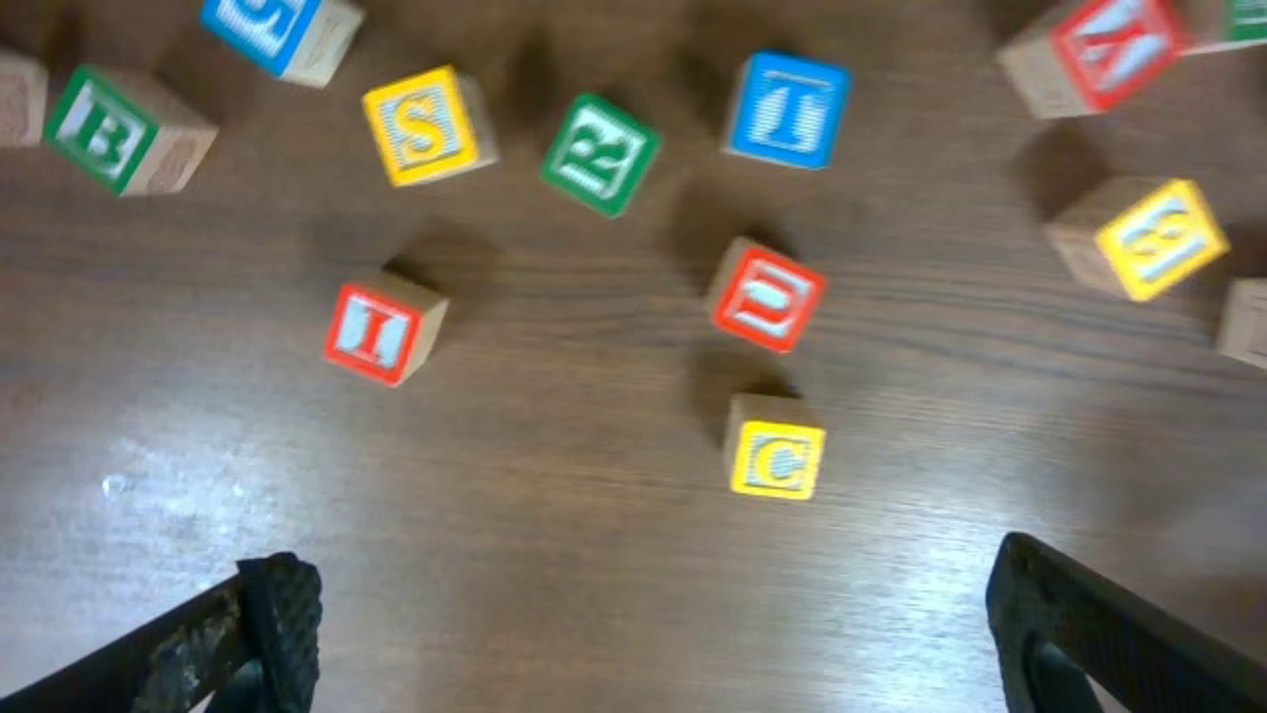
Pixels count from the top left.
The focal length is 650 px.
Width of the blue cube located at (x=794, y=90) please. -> 3.4 cm
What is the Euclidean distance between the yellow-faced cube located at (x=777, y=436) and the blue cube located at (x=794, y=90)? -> 11.9 cm
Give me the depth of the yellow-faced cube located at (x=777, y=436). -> 23.7 cm
